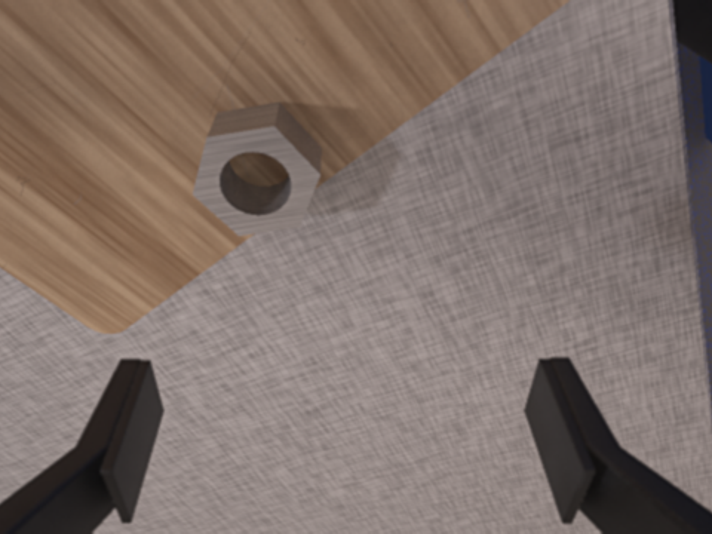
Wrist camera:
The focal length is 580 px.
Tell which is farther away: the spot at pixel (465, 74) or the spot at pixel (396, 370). The spot at pixel (396, 370).
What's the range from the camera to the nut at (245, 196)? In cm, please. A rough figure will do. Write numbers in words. Twenty-one centimetres.
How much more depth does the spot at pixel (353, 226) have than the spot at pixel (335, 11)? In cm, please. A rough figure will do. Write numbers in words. Five centimetres.
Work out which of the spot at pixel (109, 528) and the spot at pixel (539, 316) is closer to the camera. The spot at pixel (539, 316).
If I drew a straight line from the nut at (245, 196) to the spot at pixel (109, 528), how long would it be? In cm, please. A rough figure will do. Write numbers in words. Twenty-eight centimetres.
